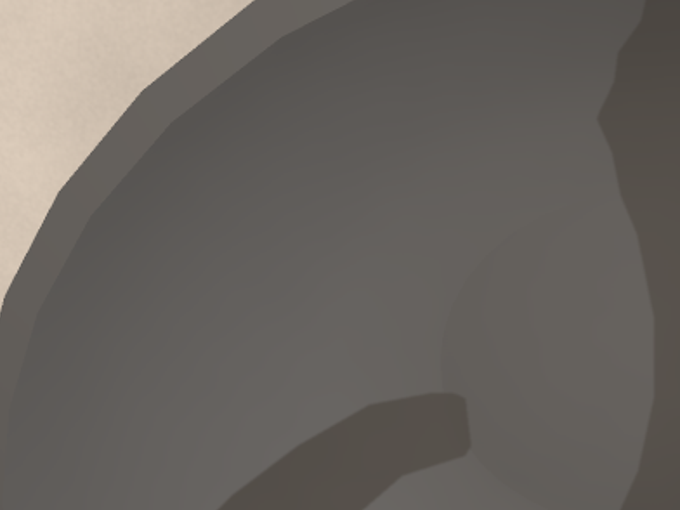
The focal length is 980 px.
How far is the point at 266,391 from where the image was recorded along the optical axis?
0.406 feet

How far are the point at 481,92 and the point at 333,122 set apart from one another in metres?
0.02

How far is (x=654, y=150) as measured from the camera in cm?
11.3

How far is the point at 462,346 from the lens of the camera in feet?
0.42

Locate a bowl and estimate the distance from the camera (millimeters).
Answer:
(474, 321), 127 millimeters

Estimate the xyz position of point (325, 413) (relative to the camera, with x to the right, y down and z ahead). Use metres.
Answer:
(-0.002, 0.021, 0.130)

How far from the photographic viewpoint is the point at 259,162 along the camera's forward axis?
99 millimetres

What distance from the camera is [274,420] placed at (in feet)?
0.41

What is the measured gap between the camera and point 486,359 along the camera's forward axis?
0.13 meters

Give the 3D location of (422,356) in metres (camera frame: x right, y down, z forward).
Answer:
(0.011, 0.014, 0.130)

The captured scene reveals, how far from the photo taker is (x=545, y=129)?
114 millimetres

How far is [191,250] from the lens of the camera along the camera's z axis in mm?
102

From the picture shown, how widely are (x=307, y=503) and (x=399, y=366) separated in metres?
0.02
